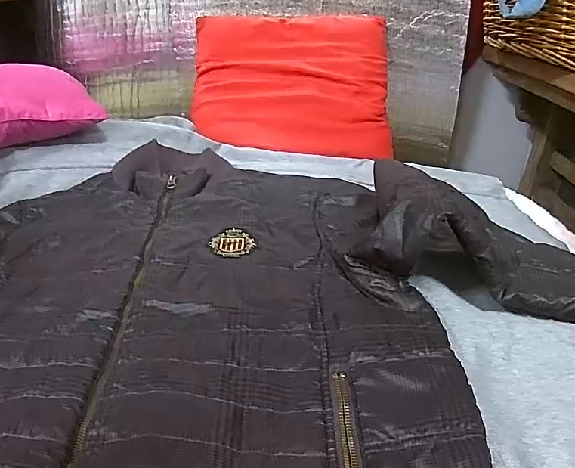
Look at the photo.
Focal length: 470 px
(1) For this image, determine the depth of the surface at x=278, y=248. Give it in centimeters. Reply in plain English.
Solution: It's about 47.8 centimetres away.
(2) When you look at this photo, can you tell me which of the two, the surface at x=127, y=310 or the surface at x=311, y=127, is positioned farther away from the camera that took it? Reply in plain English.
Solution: The surface at x=311, y=127, by depth.
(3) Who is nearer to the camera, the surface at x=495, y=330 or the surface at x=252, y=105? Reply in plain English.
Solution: The surface at x=495, y=330 is closer.
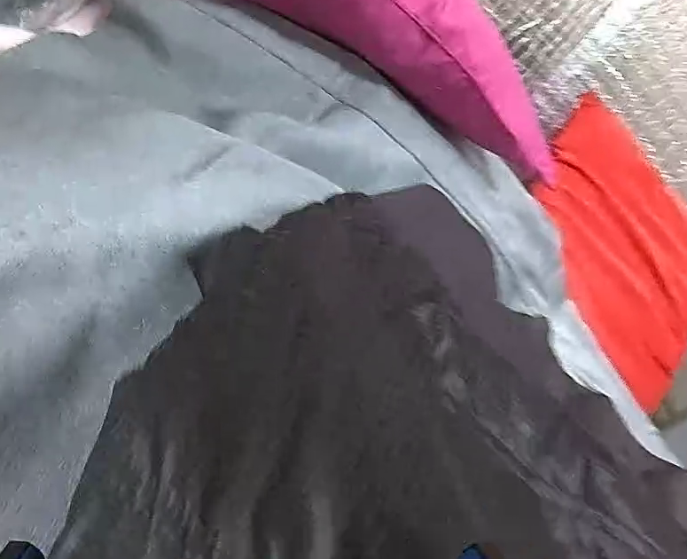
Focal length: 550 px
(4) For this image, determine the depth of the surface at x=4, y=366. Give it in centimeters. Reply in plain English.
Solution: It's about 14.8 centimetres away.
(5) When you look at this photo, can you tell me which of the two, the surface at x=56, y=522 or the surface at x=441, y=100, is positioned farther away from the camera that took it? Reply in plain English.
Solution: The surface at x=441, y=100, by depth.
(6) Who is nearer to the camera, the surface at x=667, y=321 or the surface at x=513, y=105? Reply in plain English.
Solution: The surface at x=513, y=105 is closer.
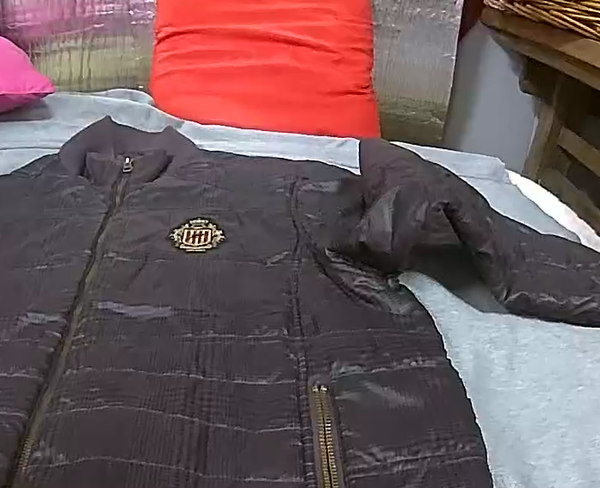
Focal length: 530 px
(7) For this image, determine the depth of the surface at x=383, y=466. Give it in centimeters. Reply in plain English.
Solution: It's about 26.2 centimetres away.
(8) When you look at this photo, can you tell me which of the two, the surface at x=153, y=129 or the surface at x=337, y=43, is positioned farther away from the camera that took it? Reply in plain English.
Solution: The surface at x=337, y=43, by depth.
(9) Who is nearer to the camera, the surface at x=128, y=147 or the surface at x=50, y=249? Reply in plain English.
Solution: The surface at x=50, y=249 is closer.
